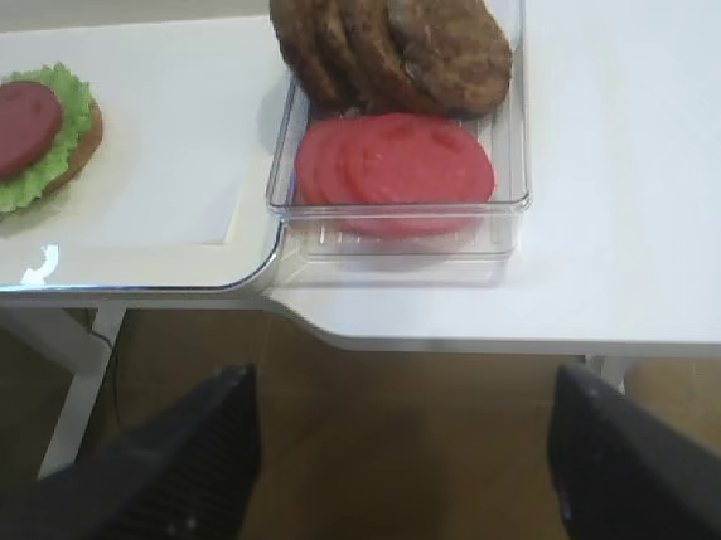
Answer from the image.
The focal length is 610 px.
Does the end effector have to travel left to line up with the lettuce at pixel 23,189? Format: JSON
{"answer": true}
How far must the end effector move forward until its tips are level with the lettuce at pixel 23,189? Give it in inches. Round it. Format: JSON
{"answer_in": 10}
